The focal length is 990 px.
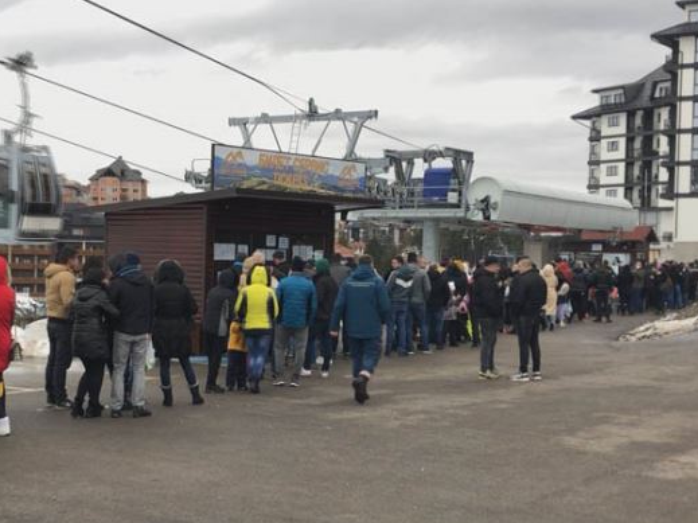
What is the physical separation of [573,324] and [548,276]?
306 cm

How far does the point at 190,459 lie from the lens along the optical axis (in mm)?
8607

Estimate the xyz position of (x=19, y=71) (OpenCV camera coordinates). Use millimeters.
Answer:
(-6940, -4022, 20516)

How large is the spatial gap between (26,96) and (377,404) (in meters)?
12.4

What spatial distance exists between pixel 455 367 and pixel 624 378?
2.69 m

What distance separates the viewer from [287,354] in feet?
52.5

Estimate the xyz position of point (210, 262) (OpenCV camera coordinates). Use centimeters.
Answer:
(-233, 2, 1665)

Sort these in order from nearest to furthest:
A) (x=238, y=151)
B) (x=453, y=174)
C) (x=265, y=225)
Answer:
(x=265, y=225)
(x=238, y=151)
(x=453, y=174)

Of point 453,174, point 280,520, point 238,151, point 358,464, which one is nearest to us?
point 280,520

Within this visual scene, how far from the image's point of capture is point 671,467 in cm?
889

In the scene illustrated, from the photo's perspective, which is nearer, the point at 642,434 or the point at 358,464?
the point at 358,464

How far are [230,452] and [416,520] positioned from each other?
264 centimetres

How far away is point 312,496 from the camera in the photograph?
291 inches

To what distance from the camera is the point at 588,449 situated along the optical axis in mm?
9639

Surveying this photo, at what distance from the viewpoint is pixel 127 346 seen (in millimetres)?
10753

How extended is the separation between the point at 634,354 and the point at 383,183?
2184 cm

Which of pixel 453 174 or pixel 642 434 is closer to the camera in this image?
pixel 642 434

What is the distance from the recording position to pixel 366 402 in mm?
12428

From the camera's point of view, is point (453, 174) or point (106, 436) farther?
point (453, 174)

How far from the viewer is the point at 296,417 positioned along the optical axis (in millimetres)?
11182

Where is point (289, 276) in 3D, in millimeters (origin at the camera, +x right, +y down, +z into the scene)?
(-826, 206, 13877)

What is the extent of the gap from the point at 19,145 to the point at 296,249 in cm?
712

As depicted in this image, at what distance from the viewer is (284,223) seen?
58.9 feet
